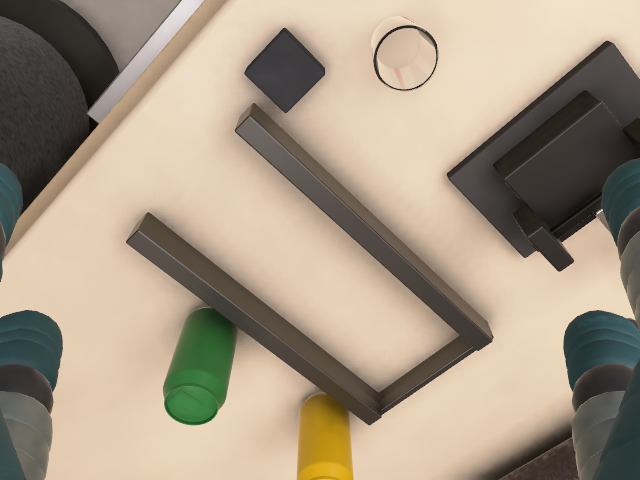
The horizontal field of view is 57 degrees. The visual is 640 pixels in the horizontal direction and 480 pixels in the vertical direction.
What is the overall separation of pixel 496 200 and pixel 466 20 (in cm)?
16.2

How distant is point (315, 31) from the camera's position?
0.483 metres

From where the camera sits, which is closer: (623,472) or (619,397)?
(623,472)

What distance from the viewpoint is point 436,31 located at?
0.483m

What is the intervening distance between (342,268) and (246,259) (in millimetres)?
97

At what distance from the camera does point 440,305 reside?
571mm

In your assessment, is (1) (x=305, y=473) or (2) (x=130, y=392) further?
(2) (x=130, y=392)

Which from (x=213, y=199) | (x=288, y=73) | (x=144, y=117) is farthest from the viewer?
(x=213, y=199)

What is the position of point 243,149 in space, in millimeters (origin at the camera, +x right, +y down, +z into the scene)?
(-69, -82, 533)

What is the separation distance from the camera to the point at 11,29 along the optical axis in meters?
1.053

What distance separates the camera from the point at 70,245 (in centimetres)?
58.1

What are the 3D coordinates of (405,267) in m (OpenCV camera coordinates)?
(0.080, 0.026, 0.550)

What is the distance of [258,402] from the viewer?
2.248 feet

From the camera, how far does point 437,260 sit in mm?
591

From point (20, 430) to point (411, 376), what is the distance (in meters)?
0.580

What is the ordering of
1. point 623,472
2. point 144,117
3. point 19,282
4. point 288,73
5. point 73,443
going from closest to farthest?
point 623,472 → point 288,73 → point 144,117 → point 19,282 → point 73,443

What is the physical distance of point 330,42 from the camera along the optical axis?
1.597ft

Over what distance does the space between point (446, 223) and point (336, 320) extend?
15.7cm

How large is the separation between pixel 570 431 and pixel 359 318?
0.310 meters

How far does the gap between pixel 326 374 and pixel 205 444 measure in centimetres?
21.0

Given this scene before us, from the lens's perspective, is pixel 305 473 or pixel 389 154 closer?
pixel 389 154

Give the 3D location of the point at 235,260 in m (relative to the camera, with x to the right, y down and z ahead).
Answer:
(-0.085, 0.021, 0.590)

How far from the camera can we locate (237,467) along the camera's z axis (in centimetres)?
73.9
